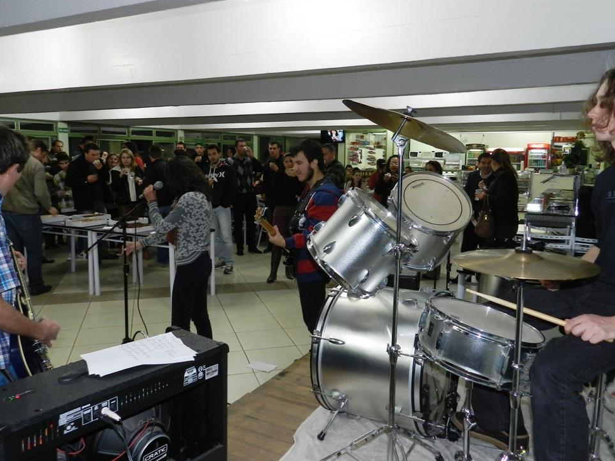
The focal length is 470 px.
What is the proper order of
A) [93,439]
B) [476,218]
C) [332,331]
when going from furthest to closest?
[476,218] > [332,331] > [93,439]

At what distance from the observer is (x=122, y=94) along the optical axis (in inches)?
270

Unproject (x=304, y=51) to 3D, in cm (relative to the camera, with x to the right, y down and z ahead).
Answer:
(-3, -142, 371)

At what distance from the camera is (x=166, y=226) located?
3.16m

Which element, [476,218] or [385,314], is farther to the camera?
[476,218]

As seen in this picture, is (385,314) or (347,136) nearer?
(385,314)

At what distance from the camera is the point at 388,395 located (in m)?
2.35

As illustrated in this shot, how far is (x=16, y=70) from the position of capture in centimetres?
511

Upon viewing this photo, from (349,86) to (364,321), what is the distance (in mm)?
3194

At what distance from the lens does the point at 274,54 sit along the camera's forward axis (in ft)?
12.5

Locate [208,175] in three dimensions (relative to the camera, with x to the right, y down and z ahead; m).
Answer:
(-1.43, -0.79, 6.78)

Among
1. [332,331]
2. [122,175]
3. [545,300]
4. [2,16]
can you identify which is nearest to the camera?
[545,300]

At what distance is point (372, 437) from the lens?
2.37 m

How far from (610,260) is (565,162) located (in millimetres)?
6130

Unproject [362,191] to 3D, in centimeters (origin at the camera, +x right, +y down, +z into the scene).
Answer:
(29, -21, 250)

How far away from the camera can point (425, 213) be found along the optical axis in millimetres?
2609

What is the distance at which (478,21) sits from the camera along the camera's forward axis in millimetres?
3149

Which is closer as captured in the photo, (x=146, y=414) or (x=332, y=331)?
(x=146, y=414)

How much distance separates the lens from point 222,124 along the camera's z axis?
41.5ft

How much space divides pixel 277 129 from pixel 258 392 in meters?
12.0

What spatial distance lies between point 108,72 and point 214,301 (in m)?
2.59

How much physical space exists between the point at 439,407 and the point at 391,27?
8.40 ft

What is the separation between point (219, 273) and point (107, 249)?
82.6 inches
